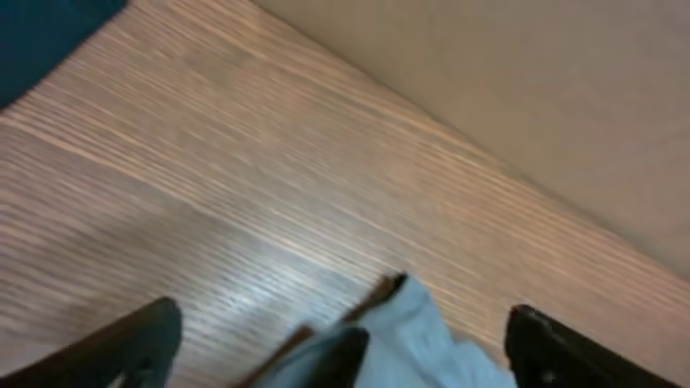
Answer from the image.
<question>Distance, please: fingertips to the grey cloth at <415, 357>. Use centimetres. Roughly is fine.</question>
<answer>Looks like 13 centimetres.</answer>
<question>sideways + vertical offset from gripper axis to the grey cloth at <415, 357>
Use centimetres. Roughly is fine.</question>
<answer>It's 4 centimetres right and 10 centimetres down.</answer>
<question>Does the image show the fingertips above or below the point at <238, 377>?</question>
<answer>The fingertips appear above the point at <238, 377> in the image.</answer>
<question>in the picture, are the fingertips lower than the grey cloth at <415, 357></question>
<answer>No.</answer>
